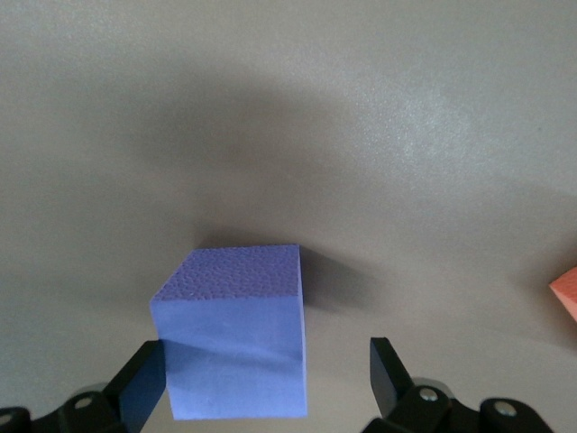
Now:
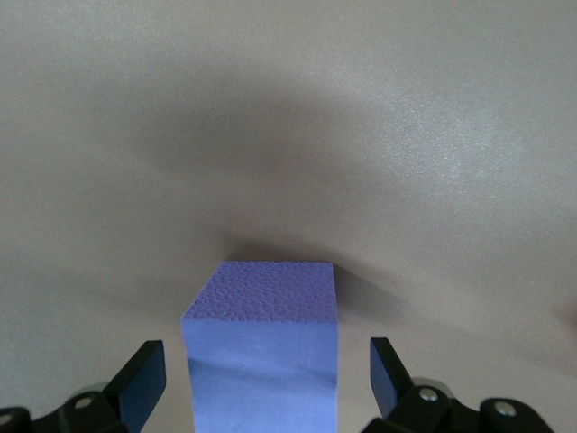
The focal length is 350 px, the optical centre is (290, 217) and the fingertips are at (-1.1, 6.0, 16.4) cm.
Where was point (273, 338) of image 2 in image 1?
[239, 314]
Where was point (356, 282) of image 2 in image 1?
[322, 262]
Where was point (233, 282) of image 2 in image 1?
[202, 267]
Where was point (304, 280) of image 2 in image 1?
[270, 261]
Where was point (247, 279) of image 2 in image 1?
[216, 263]
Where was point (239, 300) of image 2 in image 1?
[206, 282]
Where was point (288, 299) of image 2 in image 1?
[254, 278]
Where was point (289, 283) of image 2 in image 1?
[256, 264]
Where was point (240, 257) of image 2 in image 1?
[210, 245]
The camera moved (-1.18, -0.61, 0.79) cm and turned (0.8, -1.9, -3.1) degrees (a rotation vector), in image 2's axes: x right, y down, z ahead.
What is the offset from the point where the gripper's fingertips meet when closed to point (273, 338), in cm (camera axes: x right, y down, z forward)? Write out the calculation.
Same point in image 1: (239, 314)
Lens distortion: small
Without the rotation = (239, 314) rotated by (-0.8, 1.9, 3.1) degrees = (245, 316)
Disparity in x = 245 - 273 = -28 px
Pixels from centre = 245 - 290 = -45 px
Depth = (focal length * move right - pixels from centre * move ahead) / disparity = (350 * (-1.18) - (-45) * 0.79) / (-28) = (-413 - (-35.55)) / (-28) = -377.45 / (-28) = 13.5 cm
Right of the camera = (x - centre x) * depth / focal length = (273 - 290) * 13.5 / 350 = -0.7 cm
Down from the camera = (y - centre y) * depth / focal length = (338 - 217) * 13.5 / 350 = 4.7 cm
From the fingertips = (right, down, depth) - fingertips = (-0.7, 4.7, 13.5) - (-1.1, 6.0, 16.4) = (0.4, -1.3, -2.9) cm
If I closed now, would that point be between the fingertips? maybe
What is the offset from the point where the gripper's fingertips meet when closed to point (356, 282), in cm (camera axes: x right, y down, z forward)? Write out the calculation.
Same point in image 1: (322, 262)
Lens distortion: small
Without the rotation = (322, 262) rotated by (-0.8, 1.9, 3.1) degrees = (331, 269)
Disparity in x = 331 - 356 = -25 px
Pixels from centre = 331 - 290 = 41 px
Depth = (focal length * move right - pixels from centre * move ahead) / disparity = (350 * (-1.18) - 41 * 0.79) / (-25) = (-413 - 32.39) / (-25) = -445.39 / (-25) = 17.8 cm
Right of the camera = (x - centre x) * depth / focal length = (356 - 290) * 17.8 / 350 = 3.4 cm
Down from the camera = (y - centre y) * depth / focal length = (282 - 217) * 17.8 / 350 = 3.3 cm
From the fingertips = (right, down, depth) - fingertips = (3.4, 3.3, 17.8) - (-1.1, 6.0, 16.4) = (4.5, -2.7, 1.4) cm
If I closed now, would that point be between the fingertips? no
